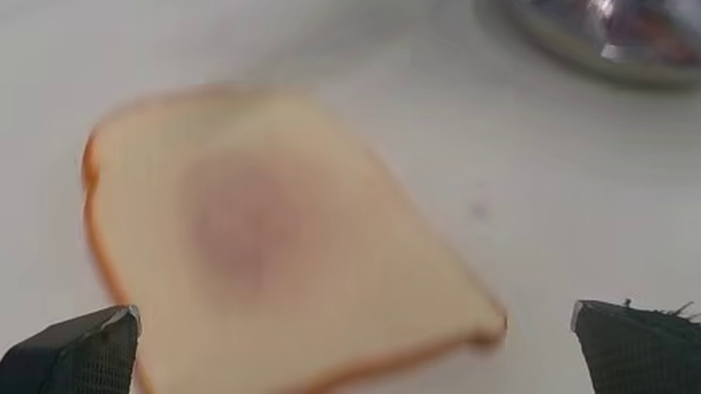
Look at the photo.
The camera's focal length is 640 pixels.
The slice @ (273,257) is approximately 4.3 inches in width.
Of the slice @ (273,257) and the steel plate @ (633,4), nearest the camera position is the slice.
